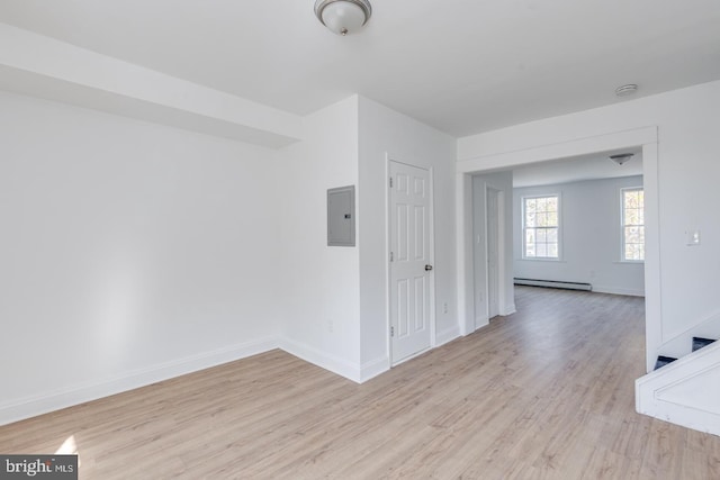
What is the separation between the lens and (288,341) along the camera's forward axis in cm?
385

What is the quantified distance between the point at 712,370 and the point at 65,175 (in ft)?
16.2

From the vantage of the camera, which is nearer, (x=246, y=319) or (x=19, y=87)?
(x=19, y=87)

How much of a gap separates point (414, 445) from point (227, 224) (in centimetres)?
275

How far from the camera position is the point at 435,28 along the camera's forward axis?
2084 millimetres

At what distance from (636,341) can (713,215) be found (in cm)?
201

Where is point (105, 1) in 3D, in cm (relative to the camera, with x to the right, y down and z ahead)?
(-142, -133, 185)

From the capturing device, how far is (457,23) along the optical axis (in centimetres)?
203

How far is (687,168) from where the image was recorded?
2861mm

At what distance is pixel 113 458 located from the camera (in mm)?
2012

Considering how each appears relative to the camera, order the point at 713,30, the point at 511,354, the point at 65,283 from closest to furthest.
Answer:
the point at 713,30
the point at 65,283
the point at 511,354

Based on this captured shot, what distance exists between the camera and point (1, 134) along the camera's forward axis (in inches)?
94.8

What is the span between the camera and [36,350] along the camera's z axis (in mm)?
2520

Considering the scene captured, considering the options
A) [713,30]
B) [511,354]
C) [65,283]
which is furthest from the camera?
[511,354]

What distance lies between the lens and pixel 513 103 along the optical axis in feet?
10.7

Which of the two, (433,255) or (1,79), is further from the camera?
(433,255)

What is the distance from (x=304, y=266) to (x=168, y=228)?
4.52ft

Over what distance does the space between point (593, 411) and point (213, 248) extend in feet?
11.9

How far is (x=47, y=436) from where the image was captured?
7.33ft

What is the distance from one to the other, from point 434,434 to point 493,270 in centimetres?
359

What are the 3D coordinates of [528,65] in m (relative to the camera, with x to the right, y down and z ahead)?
(1.29, -1.34, 2.55)

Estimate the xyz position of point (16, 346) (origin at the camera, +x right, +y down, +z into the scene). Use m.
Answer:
(-2.53, 0.79, 2.44)

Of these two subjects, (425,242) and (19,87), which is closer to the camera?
(19,87)
